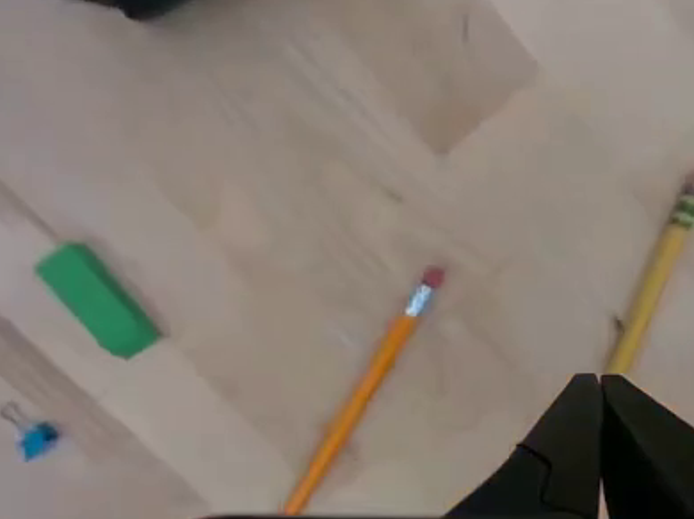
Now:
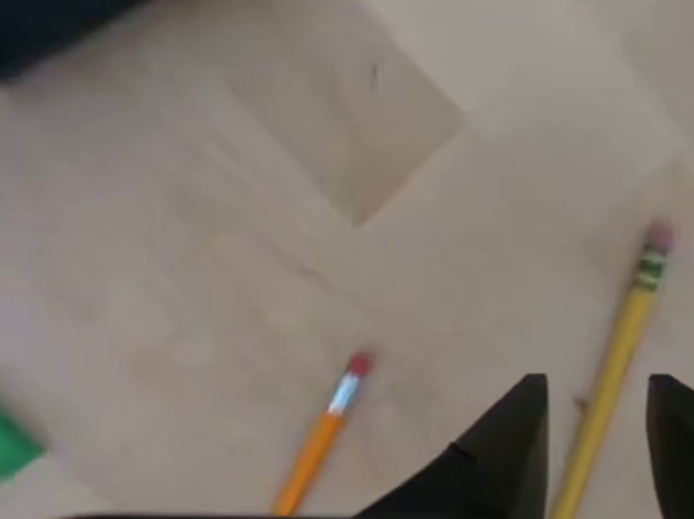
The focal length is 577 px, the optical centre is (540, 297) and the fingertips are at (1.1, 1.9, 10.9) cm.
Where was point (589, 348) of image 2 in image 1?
[629, 274]
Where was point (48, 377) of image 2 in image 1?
[169, 271]
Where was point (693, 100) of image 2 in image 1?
out of view
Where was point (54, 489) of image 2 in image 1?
[172, 370]
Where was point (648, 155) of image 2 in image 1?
out of view
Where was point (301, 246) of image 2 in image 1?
[390, 172]
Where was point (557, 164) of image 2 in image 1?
[615, 114]
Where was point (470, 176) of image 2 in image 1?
[539, 121]
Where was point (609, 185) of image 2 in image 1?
[658, 135]
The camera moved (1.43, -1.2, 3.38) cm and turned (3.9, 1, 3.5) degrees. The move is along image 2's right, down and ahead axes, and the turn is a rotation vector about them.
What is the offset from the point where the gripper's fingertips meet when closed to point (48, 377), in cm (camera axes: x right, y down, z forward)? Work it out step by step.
Match in image 1: (169, 271)
Lens distortion: small
Without the rotation = (169, 271) rotated by (-3.9, -1, -3.5) degrees = (155, 333)
Parallax in x = 155 - 48 = 107 px
Pixels from centre = 155 - 540 = -385 px
Depth = (focal length * move right - pixels from centre * move ahead) / parallax = (577 * 1.43 - (-385) * 3.38) / 107 = (825.11 - (-1301.3)) / 107 = 2126.41 / 107 = 19.9 cm
Right of the camera ~ -17.2 cm
Down from the camera ~ 2.8 cm
Offset = (right, down, depth) - fingertips = (-17.2, 2.8, 19.9) - (1.1, 1.9, 10.9) = (-18.3, 0.9, 9.0) cm
Between the fingers? no
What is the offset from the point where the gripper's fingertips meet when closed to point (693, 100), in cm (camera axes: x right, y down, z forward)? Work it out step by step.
Match in image 1: out of view, so can't triangulate
Depth by eye ~ 17.2 cm
Right of the camera = (x - centre x) * depth / focal length = (693 - 540) * 17.2 / 577 = 4.6 cm
Down from the camera = (y - centre y) * depth / focal length = (100 - 297) * 17.2 / 577 = -5.9 cm
Offset = (right, down, depth) - fingertips = (4.6, -5.9, 17.2) - (1.1, 1.9, 10.9) = (3.5, -7.8, 6.3) cm
Between the fingers? no
